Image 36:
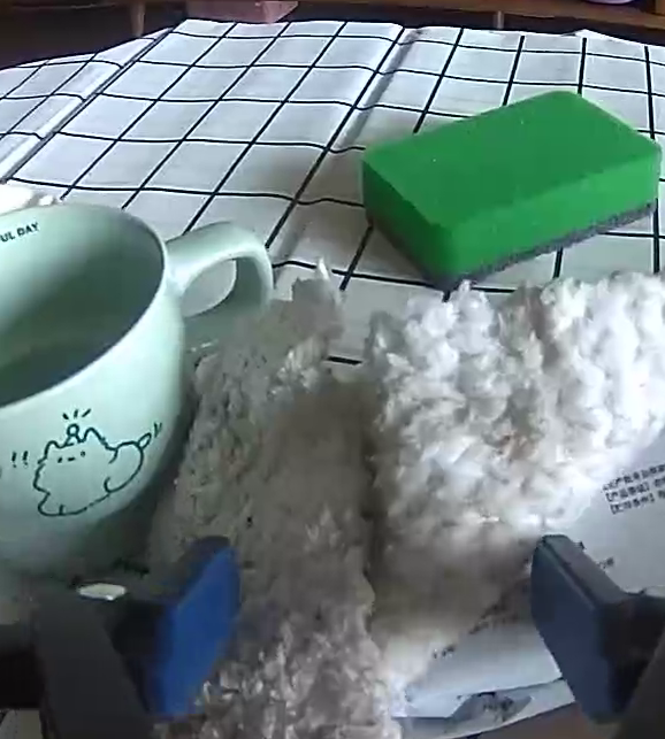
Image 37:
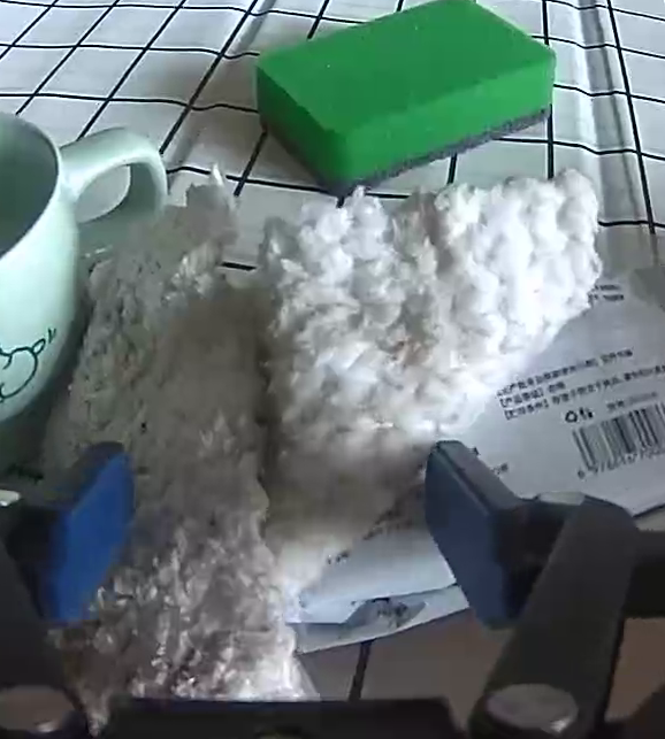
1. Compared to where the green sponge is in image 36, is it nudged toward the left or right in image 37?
left
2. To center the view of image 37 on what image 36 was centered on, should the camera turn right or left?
left
